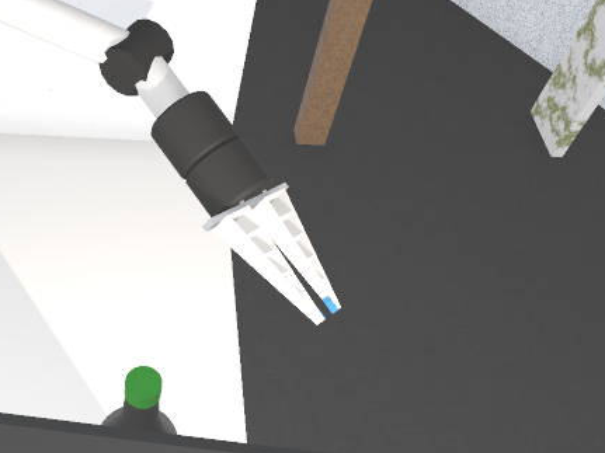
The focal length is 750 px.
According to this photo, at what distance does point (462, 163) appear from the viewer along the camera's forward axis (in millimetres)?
2712

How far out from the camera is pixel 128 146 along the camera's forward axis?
116.8cm

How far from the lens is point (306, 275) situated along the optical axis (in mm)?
697

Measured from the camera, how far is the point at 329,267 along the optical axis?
2284 millimetres

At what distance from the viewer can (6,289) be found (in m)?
0.951

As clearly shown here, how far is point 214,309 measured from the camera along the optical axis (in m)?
1.005
